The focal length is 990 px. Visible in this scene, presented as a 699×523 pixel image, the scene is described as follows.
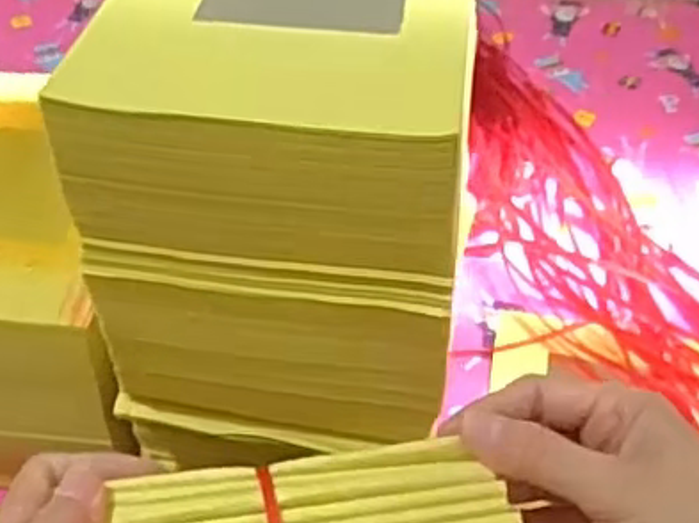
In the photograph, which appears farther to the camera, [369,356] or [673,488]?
[369,356]

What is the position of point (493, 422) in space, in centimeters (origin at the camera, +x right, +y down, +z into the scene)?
(5.2, 5.9, 36.9)

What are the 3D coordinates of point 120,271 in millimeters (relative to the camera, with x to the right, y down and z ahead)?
(-100, 4, 428)

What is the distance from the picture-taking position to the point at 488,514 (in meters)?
0.354

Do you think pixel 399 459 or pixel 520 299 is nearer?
pixel 399 459

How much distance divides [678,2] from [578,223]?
363mm

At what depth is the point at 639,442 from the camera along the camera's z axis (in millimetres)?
373

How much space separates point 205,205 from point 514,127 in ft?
1.699

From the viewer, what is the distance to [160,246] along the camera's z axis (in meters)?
0.414

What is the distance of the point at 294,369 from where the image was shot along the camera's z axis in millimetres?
465

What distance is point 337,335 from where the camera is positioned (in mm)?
445

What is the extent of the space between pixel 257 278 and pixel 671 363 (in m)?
0.376

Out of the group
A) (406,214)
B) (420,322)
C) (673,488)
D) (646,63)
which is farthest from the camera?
(646,63)

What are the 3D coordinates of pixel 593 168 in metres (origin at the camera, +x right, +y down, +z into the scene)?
(0.201, -0.078, 0.844)

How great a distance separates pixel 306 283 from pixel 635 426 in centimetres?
14.2

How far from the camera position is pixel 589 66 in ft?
3.148

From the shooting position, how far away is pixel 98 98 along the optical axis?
0.373m

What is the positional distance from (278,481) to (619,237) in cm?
49.4

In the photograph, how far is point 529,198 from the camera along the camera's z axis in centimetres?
80.1

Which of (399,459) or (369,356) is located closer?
(399,459)

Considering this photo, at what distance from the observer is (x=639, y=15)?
101.7 centimetres

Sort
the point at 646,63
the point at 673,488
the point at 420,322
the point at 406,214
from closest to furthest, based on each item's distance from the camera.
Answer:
1. the point at 673,488
2. the point at 406,214
3. the point at 420,322
4. the point at 646,63
